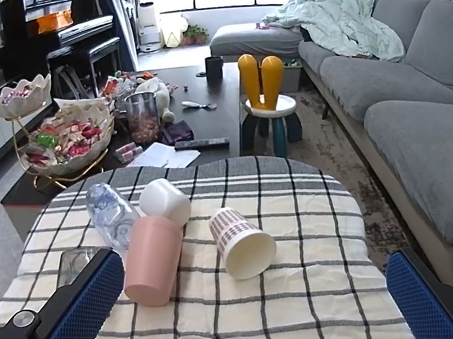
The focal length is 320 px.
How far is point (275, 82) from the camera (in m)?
1.412
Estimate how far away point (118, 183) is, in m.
0.597
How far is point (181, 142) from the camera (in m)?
0.900
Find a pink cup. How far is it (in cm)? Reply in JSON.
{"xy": [154, 251], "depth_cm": 37.2}
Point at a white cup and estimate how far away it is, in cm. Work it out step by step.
Pixel: (160, 198)
Endpoints: (141, 192), (191, 209)
Size in pixels = sqrt((191 - 141)^2 + (209 - 192)^2) = 53 px
Actual size ≈ 8.3 cm
Distance = focal length * actual size / size in pixels = 320 * 8.3 / 53 = 50.1 cm
